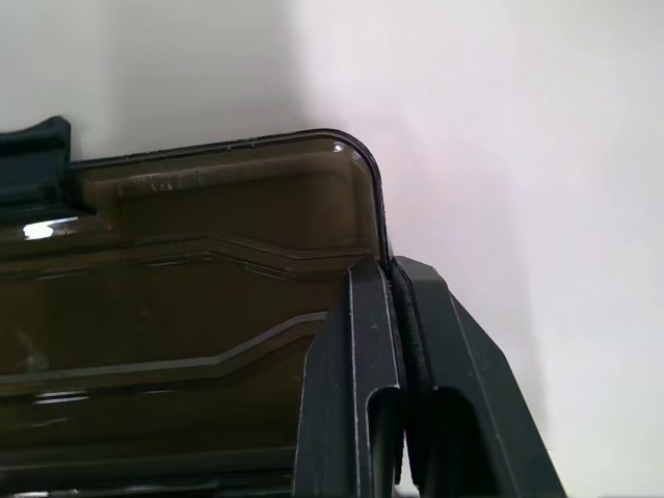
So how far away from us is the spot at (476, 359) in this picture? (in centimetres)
Approximately 6.3 cm.
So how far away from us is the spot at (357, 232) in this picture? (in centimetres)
Approximately 10.0 cm.
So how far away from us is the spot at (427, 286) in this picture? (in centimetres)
Approximately 7.8 cm.
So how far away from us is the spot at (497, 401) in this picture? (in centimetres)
Approximately 5.7 cm.
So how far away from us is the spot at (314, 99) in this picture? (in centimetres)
Approximately 11.6 cm.
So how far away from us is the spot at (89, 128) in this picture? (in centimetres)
Approximately 11.6 cm.
